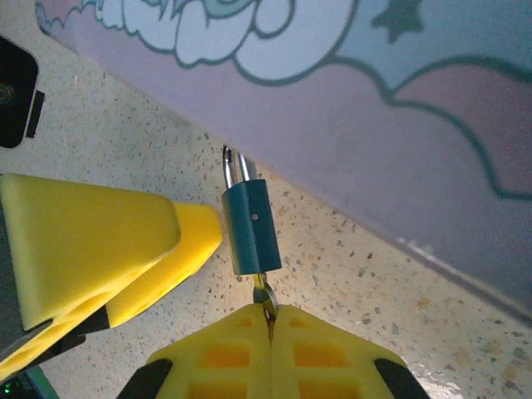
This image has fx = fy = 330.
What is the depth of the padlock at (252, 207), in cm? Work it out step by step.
True span: about 1.3 cm
Edge pixels: (224, 213), (270, 205)
Span in pixels = sqrt((270 - 224)^2 + (213 - 205)^2) = 47 px
Distance = focal length * true span / span in pixels = 330 * 1.3 / 47 = 9.1 cm
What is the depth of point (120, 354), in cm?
23.2
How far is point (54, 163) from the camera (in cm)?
32.0
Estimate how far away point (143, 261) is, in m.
0.08
